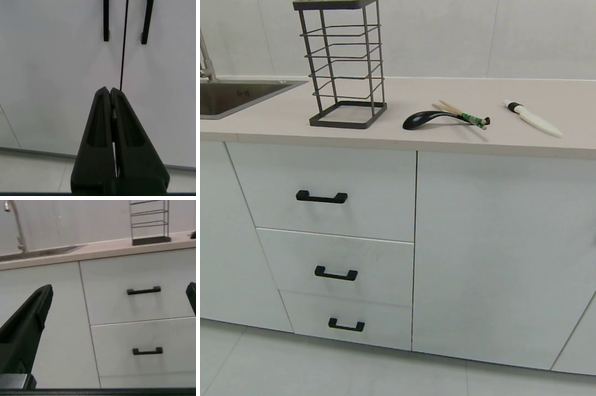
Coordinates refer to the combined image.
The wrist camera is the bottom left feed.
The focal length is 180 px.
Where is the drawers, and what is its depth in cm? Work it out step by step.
Pixel: (144, 309)
Endpoints: (143, 255), (149, 319)
Size in pixels = sqrt((149 - 143)^2 + (319 - 255)^2) = 64 px
Real size ≈ 20.7 cm
Distance = focal length * real size / size in pixels = 180 * 20.7 / 64 = 58.2 cm
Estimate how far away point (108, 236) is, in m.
1.077
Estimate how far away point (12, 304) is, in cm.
59.1
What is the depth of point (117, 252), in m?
0.508
